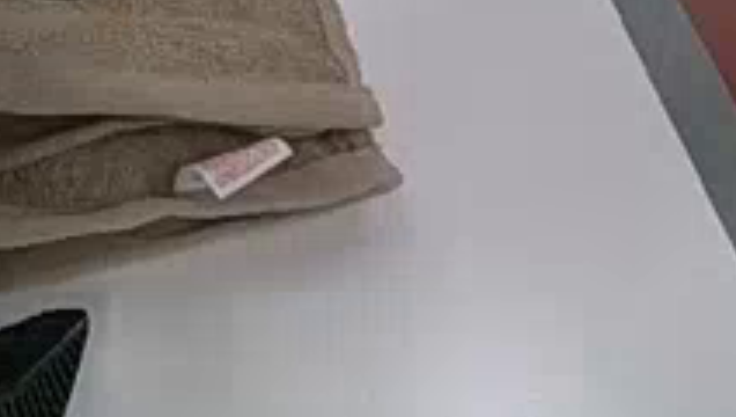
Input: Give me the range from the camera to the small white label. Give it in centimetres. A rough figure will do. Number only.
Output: 24
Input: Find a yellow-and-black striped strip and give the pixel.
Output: no yellow-and-black striped strip in this image
